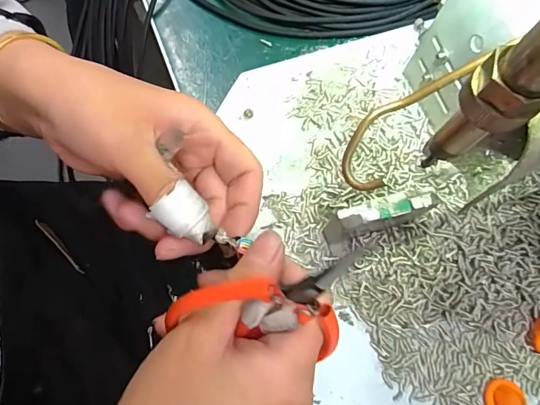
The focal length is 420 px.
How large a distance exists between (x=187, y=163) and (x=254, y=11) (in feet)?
0.510

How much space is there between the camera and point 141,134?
177 millimetres

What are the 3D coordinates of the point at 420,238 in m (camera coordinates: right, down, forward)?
(0.082, 0.020, 0.241)

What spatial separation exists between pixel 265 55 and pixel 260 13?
33mm

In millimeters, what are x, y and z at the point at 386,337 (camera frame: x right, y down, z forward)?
(61, 72, 233)

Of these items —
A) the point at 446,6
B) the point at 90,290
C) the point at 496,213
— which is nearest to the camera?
the point at 446,6

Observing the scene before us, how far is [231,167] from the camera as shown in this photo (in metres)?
0.201

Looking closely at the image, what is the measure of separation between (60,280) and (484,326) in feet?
1.011

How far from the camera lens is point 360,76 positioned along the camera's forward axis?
0.923 ft

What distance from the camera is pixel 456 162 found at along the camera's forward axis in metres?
0.191

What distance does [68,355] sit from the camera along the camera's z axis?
306mm

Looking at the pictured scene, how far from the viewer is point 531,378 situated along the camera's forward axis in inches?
9.17

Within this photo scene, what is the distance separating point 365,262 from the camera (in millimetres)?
239

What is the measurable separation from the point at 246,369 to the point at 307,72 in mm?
194

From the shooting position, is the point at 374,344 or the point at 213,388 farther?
the point at 374,344

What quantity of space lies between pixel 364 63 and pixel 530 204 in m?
0.130

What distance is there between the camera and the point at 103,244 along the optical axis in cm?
37.4

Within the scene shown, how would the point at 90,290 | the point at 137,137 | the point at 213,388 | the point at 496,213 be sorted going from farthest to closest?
the point at 90,290
the point at 496,213
the point at 137,137
the point at 213,388

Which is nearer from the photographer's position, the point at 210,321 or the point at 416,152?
the point at 210,321

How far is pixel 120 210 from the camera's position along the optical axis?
195 mm

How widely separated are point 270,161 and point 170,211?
0.302 feet

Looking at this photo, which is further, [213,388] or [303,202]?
[303,202]

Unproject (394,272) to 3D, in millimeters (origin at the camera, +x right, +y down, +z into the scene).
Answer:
(67, 38, 238)
